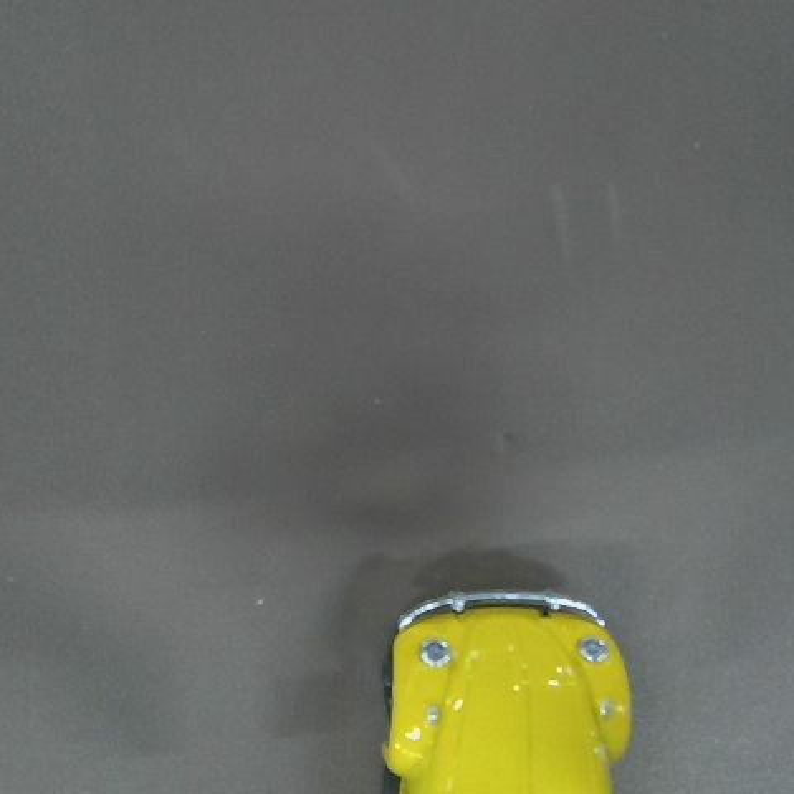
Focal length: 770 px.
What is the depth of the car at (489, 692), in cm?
14.9
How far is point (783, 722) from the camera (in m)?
0.18
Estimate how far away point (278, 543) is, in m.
0.16
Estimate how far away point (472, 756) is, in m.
0.13
